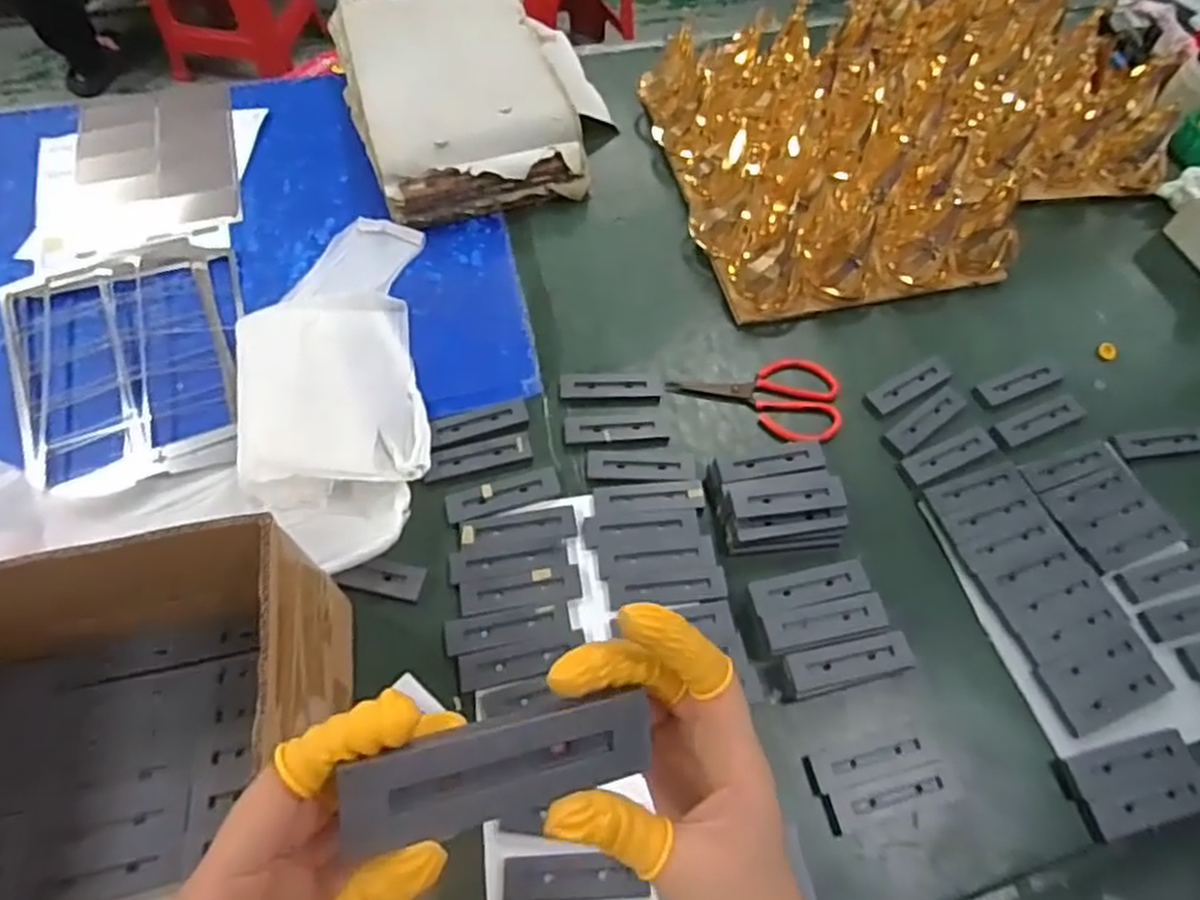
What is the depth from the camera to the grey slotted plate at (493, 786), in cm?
25.0
